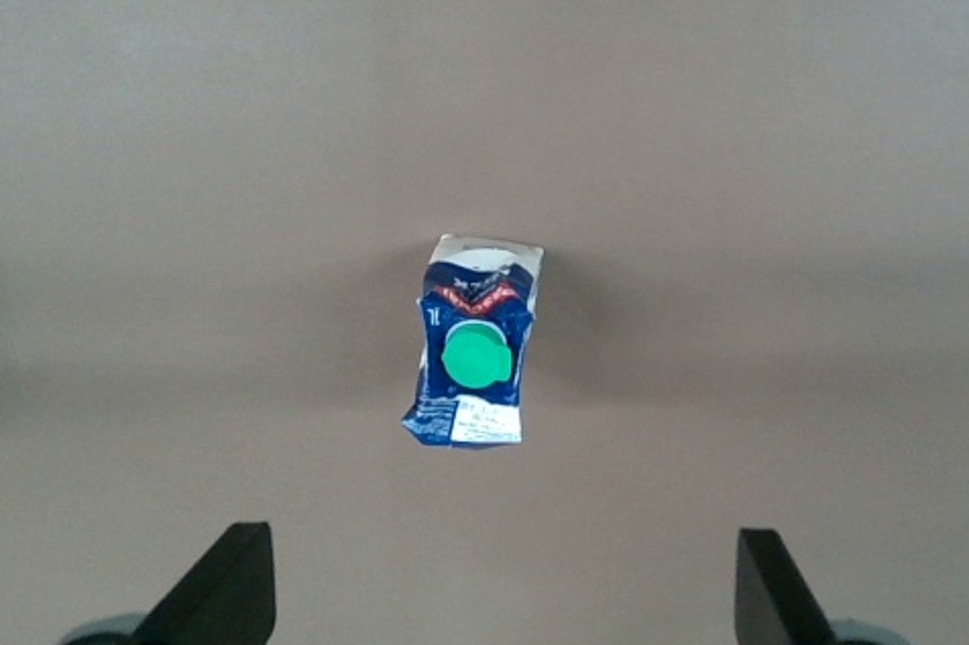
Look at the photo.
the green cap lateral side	left
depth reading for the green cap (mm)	396
